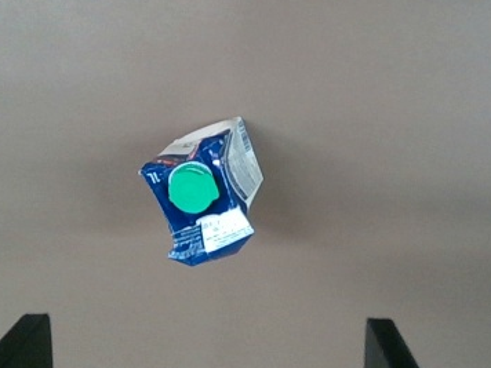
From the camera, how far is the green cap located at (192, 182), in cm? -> That's 35.1 cm.
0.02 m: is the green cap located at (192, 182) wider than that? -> Yes.
